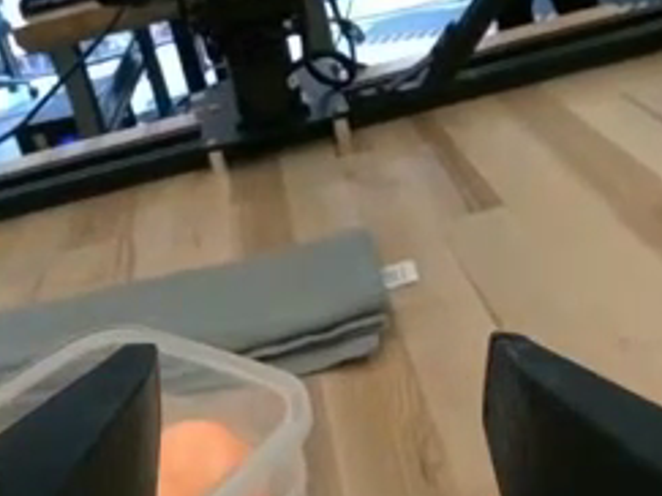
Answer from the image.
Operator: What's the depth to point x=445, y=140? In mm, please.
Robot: 691
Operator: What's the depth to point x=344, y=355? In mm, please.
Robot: 440
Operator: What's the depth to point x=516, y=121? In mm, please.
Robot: 695
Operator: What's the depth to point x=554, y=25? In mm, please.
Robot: 837
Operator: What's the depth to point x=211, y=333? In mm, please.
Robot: 469
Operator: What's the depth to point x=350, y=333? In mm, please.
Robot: 454
